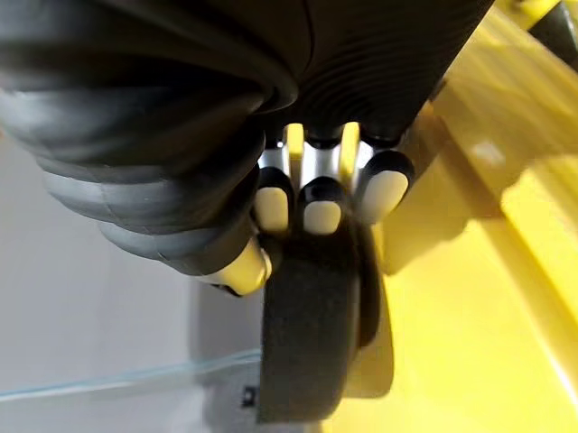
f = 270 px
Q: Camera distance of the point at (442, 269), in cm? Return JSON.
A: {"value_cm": 12.8}
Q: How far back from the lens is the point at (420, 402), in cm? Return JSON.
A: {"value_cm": 13.7}
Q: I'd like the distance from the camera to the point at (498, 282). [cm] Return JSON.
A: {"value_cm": 10.3}
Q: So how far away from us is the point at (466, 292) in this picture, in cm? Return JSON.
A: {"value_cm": 11.5}
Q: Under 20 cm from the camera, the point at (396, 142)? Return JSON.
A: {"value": true}
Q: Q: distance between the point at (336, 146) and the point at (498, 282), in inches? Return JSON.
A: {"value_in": 3.2}
